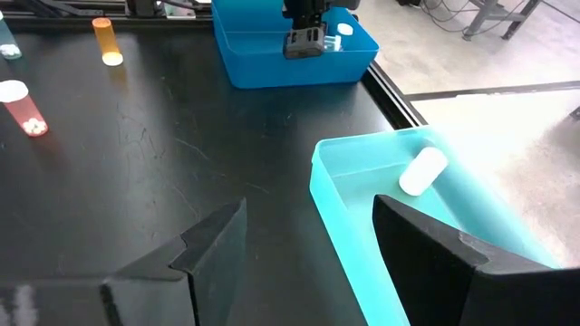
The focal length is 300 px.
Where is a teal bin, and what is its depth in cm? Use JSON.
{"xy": [359, 162], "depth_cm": 37.9}
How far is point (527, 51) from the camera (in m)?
2.840
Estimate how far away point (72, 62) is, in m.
0.435
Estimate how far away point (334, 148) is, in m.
0.339
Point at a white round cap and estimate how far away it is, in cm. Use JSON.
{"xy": [14, 95], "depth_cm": 30.2}
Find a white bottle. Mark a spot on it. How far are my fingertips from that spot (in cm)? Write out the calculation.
Where the fingertips would meet: pixel (316, 211), depth ≈ 10.9 cm
White bottle: pixel (426, 167), depth ≈ 35.0 cm
Forward = object depth - fingertip depth = 35.0 - 10.9 = 24.1 cm
Right of the fingertips ≈ 15.5 cm
Down from the fingertips ≈ -1.1 cm
Distance = sqrt(forward^2 + right^2 + down^2) = sqrt(24.1^2 + 15.5^2 + (-1.1)^2) = 28.7 cm
